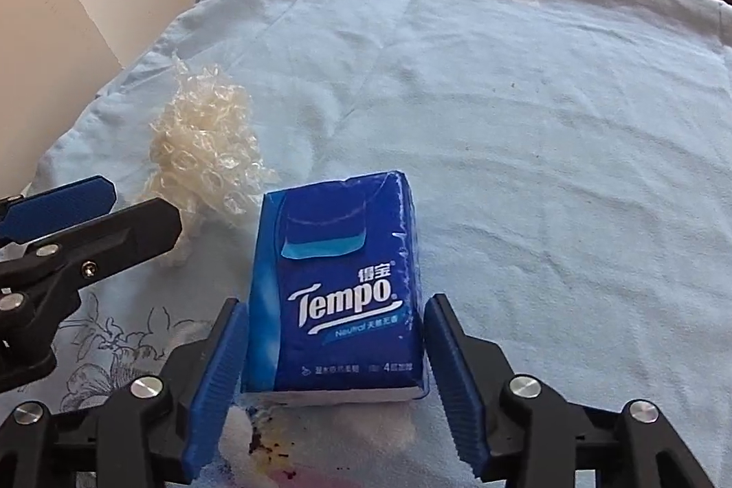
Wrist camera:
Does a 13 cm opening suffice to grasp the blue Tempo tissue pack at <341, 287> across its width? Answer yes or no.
Yes.

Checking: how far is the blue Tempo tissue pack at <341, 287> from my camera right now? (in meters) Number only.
0.125

